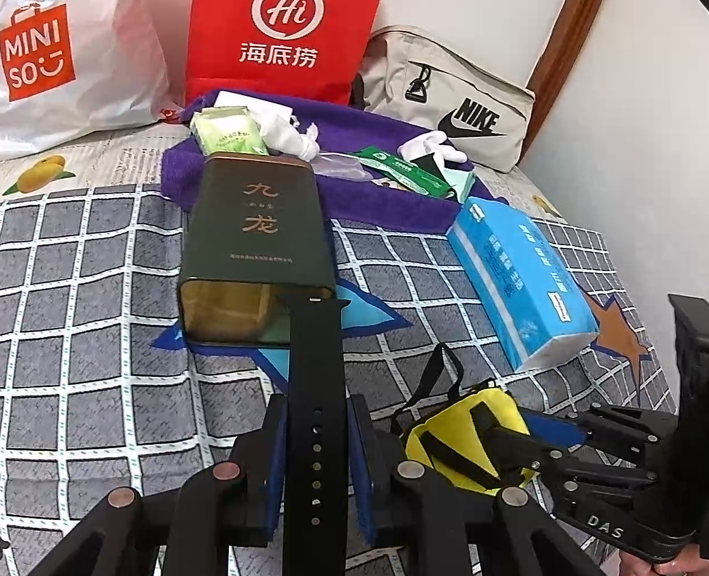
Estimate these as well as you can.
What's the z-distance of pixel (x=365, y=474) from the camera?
I'd estimate 7.7 cm.
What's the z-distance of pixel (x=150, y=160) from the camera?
I'd estimate 28.8 cm.
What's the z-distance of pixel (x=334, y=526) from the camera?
I'd estimate 8.6 cm.
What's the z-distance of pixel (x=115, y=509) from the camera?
I'd estimate 5.1 cm.
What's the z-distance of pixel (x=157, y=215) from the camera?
I'd estimate 22.8 cm.
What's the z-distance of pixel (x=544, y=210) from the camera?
I'd estimate 54.5 cm.
